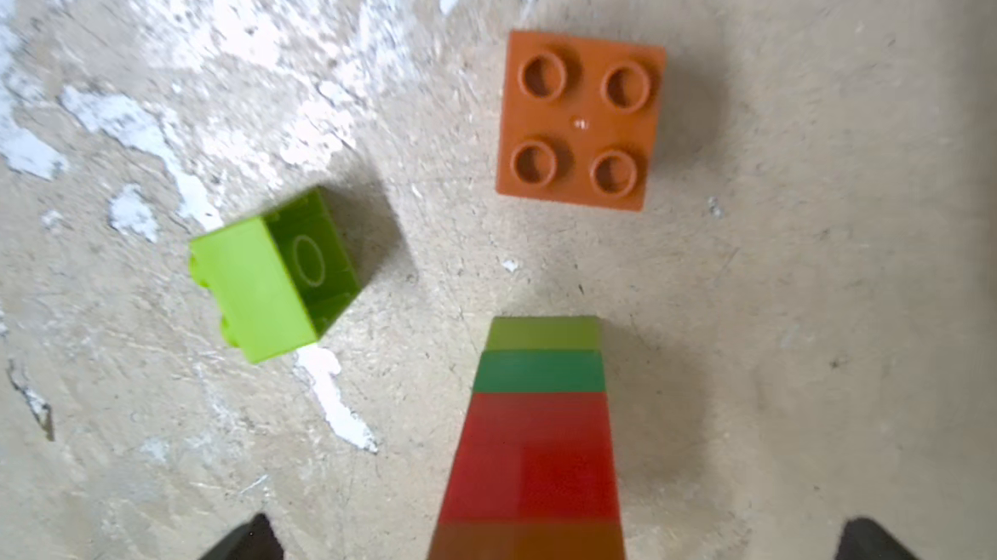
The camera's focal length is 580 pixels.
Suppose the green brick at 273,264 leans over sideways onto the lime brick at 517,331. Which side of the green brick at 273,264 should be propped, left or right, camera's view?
right
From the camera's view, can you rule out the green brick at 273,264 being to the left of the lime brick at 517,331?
no
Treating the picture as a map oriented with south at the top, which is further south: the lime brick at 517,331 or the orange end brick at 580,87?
the orange end brick
